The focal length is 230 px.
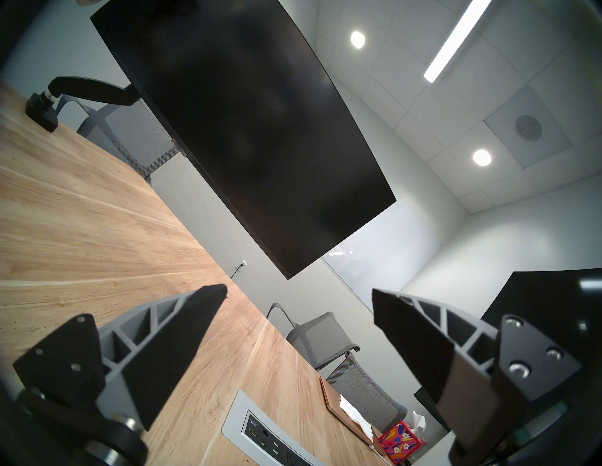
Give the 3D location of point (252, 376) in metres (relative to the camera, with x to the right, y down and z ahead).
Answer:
(-0.095, 0.312, 0.449)

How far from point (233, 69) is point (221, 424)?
22.07 inches

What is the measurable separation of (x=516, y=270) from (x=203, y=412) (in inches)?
77.23

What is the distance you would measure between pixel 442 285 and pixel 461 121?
158.2 centimetres

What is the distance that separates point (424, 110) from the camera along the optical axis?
223.9cm

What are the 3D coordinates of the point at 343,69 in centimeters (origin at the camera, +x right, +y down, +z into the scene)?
(59.5, -204.3, 275.9)

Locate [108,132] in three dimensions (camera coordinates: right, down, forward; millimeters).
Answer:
(-1007, -505, 1054)

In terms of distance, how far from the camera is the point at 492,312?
108.4 cm

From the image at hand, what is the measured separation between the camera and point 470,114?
183.1 cm

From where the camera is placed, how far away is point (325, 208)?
35.7cm

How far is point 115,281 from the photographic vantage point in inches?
12.47

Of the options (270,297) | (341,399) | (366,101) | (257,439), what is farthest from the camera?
(366,101)

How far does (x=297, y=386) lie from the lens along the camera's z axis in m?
0.59

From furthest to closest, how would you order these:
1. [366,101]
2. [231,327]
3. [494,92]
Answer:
1. [366,101]
2. [494,92]
3. [231,327]

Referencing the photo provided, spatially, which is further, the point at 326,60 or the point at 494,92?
the point at 326,60

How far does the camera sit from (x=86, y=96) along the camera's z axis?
41.6cm

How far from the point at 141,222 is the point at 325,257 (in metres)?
2.24

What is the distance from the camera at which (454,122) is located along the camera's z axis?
204.0 centimetres

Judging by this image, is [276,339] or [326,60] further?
[326,60]

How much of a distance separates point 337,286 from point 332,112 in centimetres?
243.4

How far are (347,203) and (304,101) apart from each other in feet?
0.61

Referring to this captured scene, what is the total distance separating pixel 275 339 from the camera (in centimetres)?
75.1

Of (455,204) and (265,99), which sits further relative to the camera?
(455,204)
